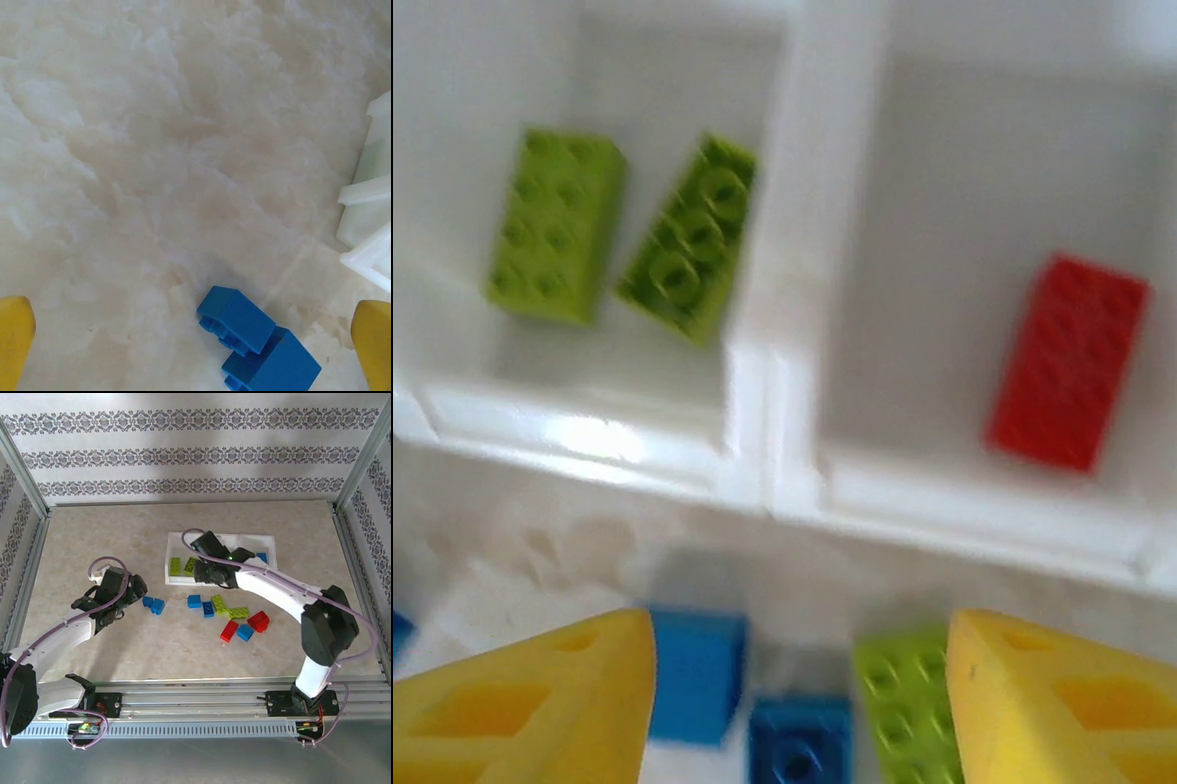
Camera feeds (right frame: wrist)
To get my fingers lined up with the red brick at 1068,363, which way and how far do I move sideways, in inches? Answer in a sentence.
The lateral move that lines the hand up with the red brick at 1068,363 is 3.3 in right.

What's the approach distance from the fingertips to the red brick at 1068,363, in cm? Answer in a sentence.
Ignoring sideways offset, the red brick at 1068,363 is ahead of the fingertips along the tool axis by 11.3 cm.

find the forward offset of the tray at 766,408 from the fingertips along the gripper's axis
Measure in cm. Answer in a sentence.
Along the gripper's pointing direction, the tray at 766,408 lies ahead of the fingertips by 7.3 cm.

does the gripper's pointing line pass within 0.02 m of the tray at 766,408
Yep.

